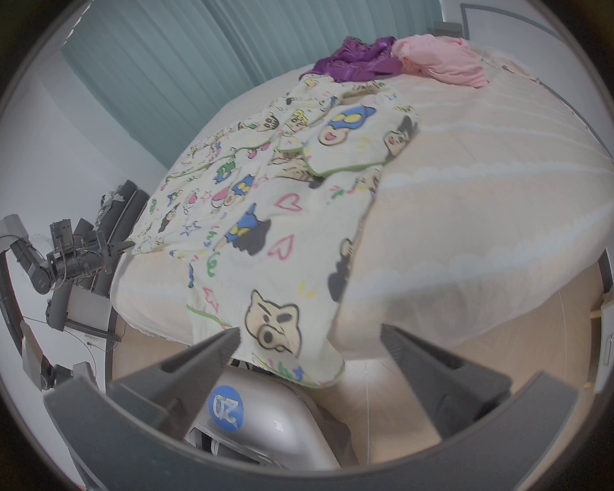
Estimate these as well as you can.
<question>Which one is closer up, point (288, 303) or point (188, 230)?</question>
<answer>point (288, 303)</answer>
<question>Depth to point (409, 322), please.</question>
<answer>~0.089 metres</answer>
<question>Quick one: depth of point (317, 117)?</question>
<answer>~0.215 metres</answer>
